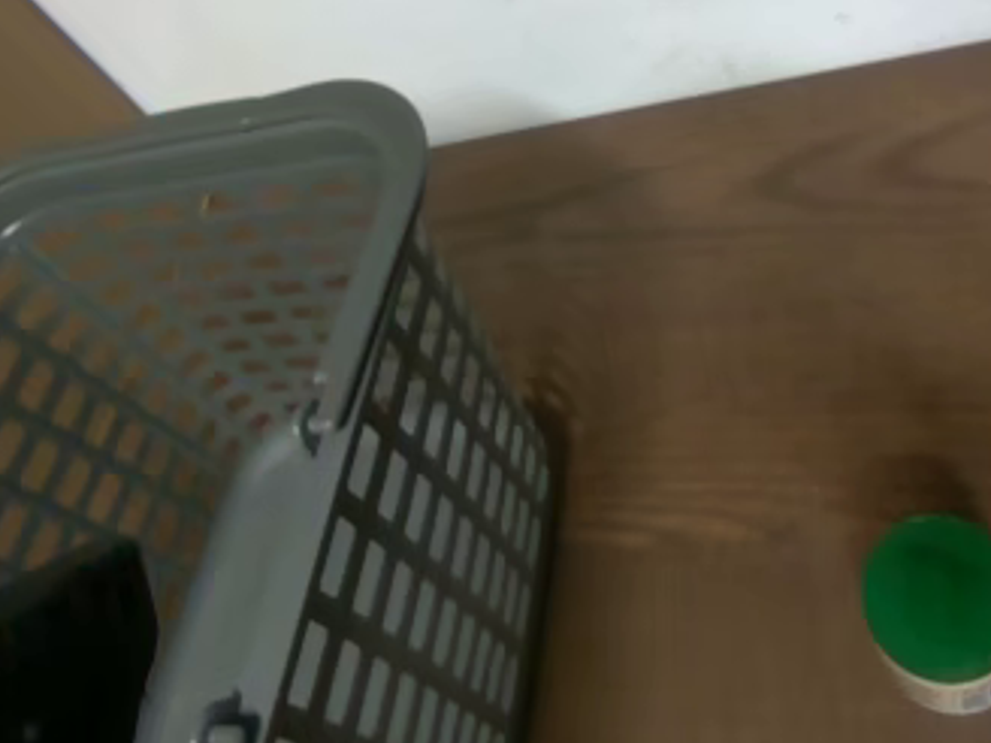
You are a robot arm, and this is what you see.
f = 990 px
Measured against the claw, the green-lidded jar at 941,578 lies right.
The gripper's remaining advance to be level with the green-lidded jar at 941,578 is 241 millimetres.
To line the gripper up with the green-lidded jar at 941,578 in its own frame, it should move 142 millimetres to the right and 238 millimetres down.
